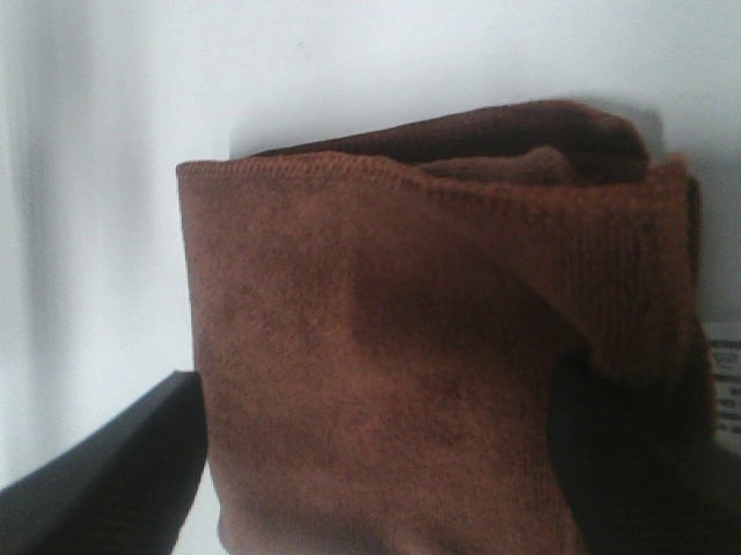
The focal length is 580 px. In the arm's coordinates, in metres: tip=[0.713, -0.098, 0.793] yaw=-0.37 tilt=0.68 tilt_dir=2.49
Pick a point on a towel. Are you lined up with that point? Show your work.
Towel: pixel (406, 346)
Spot straight below the gripper: (426, 376)
Offset right in the picture ≈ -0.006 m
Offset up in the picture ≈ 0.006 m
Picture right, in the arm's axes = (cos(yaw), sin(yaw)) = (cos(-0.37), sin(-0.37)) = (0.932, -0.362)
Picture up, in the arm's axes = (-sin(yaw), cos(yaw)) = (0.362, 0.932)
Move = offset right · picture right + offset up · picture up = -0.006 · (0.932, -0.362) + 0.006 · (0.362, 0.932) = (-0.003, 0.008) m
Goal = tip + move = (0.713, -0.098) + (-0.003, 0.008) = (0.710, -0.090) m
Length of the move = √((-0.003)² + 0.008²) = 0.009 m
Lined up (within 0.02 m)? 0.009 < 0.02, so yes
